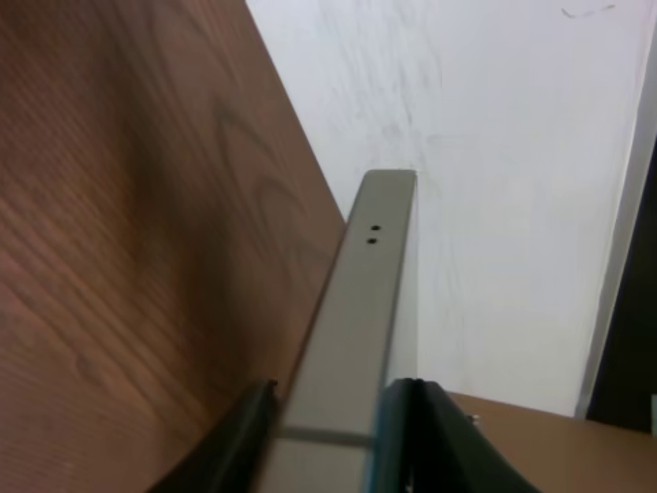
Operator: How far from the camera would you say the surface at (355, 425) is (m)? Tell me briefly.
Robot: The distance from the camera to the surface at (355, 425) is 0.066 m.
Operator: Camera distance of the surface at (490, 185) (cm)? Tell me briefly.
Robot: From where the picture was taken, the surface at (490, 185) is about 51.4 cm away.
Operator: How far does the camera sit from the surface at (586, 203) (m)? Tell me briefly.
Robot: The distance between the lens and the surface at (586, 203) is 0.488 m.
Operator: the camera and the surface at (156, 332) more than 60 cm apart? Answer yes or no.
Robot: No.
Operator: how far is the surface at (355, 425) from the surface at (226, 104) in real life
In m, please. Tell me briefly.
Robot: The distance from the surface at (226, 104) to the surface at (355, 425) is 0.410 m.
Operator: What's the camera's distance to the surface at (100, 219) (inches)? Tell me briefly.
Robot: The surface at (100, 219) appears at a camera distance of 13.1 in.
